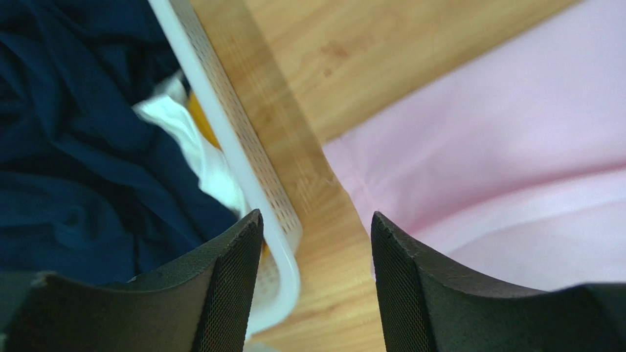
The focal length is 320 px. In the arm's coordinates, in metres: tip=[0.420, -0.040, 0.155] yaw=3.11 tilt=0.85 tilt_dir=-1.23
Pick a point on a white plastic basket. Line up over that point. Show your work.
White plastic basket: pixel (277, 287)
Spot straight below the gripper: (380, 186)
Gap right in the image ≈ -0.049 m
Gap up in the image ≈ -0.063 m
Image right, in the arm's axes = (cos(yaw), sin(yaw)) = (cos(3.11), sin(3.11)) = (-1.000, 0.032)
Image up, in the arm's axes = (-sin(yaw), cos(yaw)) = (-0.032, -1.000)
Move = gap right × image right + gap up × image up = -0.049 × (-1.000, 0.032) + (-0.063) × (-0.032, -1.000) = (0.051, 0.061) m
Goal = tip + move = (0.420, -0.040) + (0.051, 0.061) = (0.471, 0.021) m
Distance to move = √(0.051² + 0.061²) = 0.080 m
Lined up already (within 0.02 m)? 0.080 ≥ 0.02, so no
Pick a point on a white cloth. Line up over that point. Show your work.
White cloth: pixel (162, 110)
Spot straight below the gripper: (380, 186)
Gap right in the image ≈ -0.151 m
Gap up in the image ≈ 0.062 m
Image right, in the arm's axes = (cos(yaw), sin(yaw)) = (cos(3.11), sin(3.11)) = (-1.000, 0.032)
Image up, in the arm's axes = (-sin(yaw), cos(yaw)) = (-0.032, -1.000)
Move = gap right × image right + gap up × image up = -0.151 × (-1.000, 0.032) + 0.062 × (-0.032, -1.000) = (0.149, -0.067) m
Goal = tip + move = (0.420, -0.040) + (0.149, -0.067) = (0.569, -0.107) m
Distance to move = √(0.149² + (-0.067)²) = 0.163 m
Lined up already (within 0.02 m)? 0.163 ≥ 0.02, so no
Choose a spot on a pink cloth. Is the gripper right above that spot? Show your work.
Pink cloth: pixel (485, 162)
Spot straight below the gripper: (380, 186)
Gap right in the image ≈ 0.082 m
Gap up in the image ≈ 0.025 m
Image right, in the arm's axes = (cos(yaw), sin(yaw)) = (cos(3.11), sin(3.11)) = (-1.000, 0.032)
Image up, in the arm's axes = (-sin(yaw), cos(yaw)) = (-0.032, -1.000)
Move = gap right × image right + gap up × image up = 0.082 × (-1.000, 0.032) + 0.025 × (-0.032, -1.000) = (-0.083, -0.022) m
Goal = tip + move = (0.420, -0.040) + (-0.083, -0.022) = (0.337, -0.062) m
Distance to move = √((-0.083)² + (-0.022)²) = 0.086 m
Lined up (within 0.02 m)? 0.086 ≥ 0.02, so no
